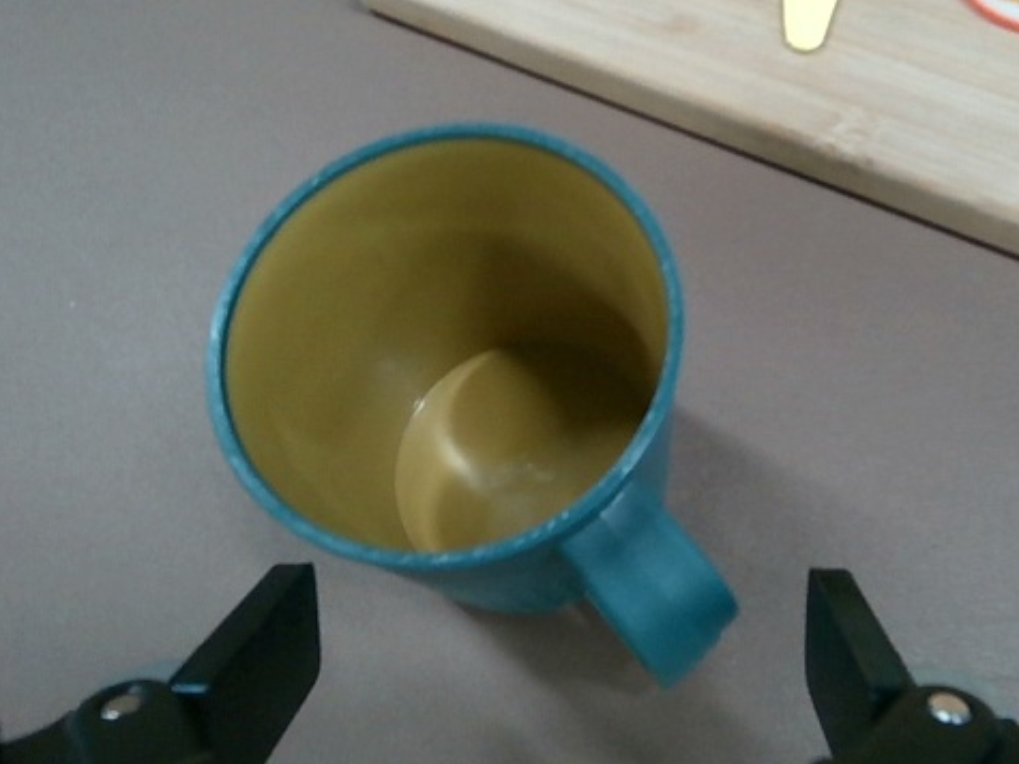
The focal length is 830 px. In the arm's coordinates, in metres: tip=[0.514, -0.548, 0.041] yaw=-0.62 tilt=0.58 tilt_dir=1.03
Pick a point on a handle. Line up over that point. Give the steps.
Handle: pixel (651, 582)
Going straight down, the gripper lands at: (561, 615)
Offset right in the picture ≈ 0.019 m
Offset up in the picture ≈ 0.000 m
Picture right, in the arm's axes = (cos(yaw), sin(yaw)) = (cos(-0.62), sin(-0.62)) = (0.814, -0.581)
Picture up, in the arm's axes = (-sin(yaw), cos(yaw)) = (0.581, 0.814)
Move = offset right * picture right + offset up * picture up = 0.019 * (0.814, -0.581) + 0.000 * (0.581, 0.814) = (0.015, -0.011) m
Target = tip + move = (0.514, -0.548) + (0.015, -0.011) = (0.529, -0.559) m
Distance to move = sqrt(0.015^2 + (-0.011)^2) = 0.019 m
Lined up before moving (within 0.02 m)? 0.019 < 0.02, so yes
